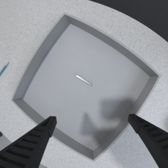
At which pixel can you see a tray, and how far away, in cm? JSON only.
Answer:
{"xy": [77, 100], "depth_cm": 21.3}

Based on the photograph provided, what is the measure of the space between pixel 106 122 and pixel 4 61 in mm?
338

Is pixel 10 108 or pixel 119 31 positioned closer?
pixel 119 31

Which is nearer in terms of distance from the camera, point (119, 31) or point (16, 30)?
point (119, 31)

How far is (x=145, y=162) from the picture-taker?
0.203 metres

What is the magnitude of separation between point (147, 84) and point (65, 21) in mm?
233

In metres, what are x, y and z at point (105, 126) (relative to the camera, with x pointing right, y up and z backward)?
(0.048, -0.096, -0.209)

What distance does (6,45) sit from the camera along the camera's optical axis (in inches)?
9.18

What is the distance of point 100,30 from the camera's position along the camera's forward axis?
0.169 m

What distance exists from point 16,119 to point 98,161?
0.263 m

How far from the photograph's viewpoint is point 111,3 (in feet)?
1.496

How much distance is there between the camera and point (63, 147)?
0.224 meters

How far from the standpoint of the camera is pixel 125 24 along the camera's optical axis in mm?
201

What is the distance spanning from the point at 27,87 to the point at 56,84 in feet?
0.272

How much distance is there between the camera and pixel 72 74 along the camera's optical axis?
21.3cm

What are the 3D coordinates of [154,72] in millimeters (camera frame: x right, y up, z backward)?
(140, 23, -165)

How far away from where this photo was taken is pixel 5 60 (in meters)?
0.234
